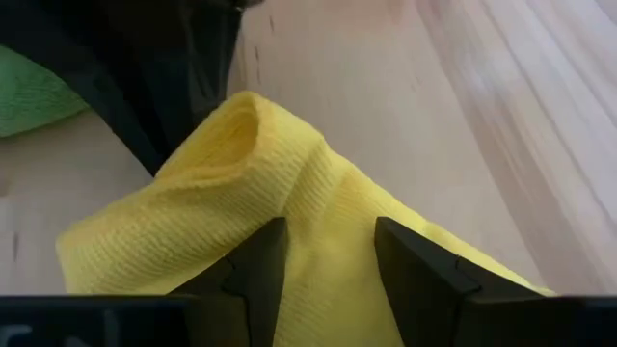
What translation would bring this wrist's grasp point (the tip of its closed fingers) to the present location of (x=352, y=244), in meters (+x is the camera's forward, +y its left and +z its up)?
(0.005, -0.006, -0.007)

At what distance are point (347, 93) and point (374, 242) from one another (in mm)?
82

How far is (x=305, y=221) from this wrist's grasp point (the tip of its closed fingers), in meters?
0.01

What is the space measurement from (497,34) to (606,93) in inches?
2.84

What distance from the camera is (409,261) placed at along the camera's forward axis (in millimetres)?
80

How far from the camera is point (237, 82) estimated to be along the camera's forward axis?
0.502 ft

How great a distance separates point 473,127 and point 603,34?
0.14 metres

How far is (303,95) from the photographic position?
0.15 metres

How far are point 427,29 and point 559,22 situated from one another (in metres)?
0.10

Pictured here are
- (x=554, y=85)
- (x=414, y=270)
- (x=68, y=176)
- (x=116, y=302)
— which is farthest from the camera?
(x=554, y=85)

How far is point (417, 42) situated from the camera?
18.2 cm

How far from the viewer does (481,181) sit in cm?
14.8

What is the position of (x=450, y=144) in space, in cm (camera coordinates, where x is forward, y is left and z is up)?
(15.5, -7.2, 1.6)

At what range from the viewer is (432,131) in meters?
0.16

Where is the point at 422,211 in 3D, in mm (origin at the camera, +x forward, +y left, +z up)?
(137, -51, -16)

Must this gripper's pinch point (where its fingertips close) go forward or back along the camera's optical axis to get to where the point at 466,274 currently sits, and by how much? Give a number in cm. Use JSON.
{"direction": "back", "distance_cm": 4.3}

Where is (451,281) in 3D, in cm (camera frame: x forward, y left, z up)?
(6.3, -3.0, -2.2)

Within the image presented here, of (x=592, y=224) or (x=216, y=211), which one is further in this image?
(x=592, y=224)

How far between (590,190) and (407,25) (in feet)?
0.43

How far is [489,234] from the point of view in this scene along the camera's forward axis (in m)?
0.14

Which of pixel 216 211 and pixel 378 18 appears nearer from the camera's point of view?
pixel 216 211

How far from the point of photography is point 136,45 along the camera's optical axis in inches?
3.69

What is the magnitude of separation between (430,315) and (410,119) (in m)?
0.11

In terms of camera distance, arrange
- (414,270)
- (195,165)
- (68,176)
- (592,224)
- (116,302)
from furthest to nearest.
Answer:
(592,224) → (68,176) → (195,165) → (414,270) → (116,302)

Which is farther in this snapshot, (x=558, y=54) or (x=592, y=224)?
(x=558, y=54)

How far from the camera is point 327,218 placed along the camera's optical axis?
0.11m

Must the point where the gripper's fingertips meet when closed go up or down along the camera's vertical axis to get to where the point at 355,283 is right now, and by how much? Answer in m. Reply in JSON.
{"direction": "down", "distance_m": 0.020}
